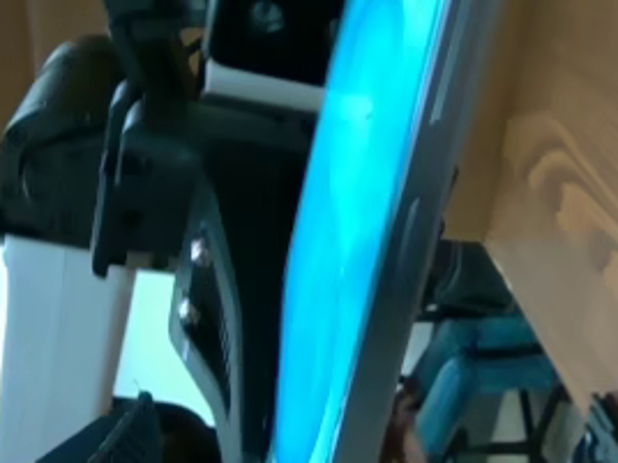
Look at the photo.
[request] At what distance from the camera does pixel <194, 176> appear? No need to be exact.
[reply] Roughly 20 centimeters from the viewpoint.
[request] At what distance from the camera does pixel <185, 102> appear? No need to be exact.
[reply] Roughly 21 centimeters from the viewpoint.
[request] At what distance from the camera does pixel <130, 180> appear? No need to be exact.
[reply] Roughly 21 centimeters from the viewpoint.
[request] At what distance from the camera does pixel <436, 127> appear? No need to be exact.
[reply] Roughly 9 centimeters from the viewpoint.
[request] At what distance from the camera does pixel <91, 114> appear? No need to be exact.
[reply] Roughly 27 centimeters from the viewpoint.
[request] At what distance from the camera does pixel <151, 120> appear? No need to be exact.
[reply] Roughly 20 centimeters from the viewpoint.
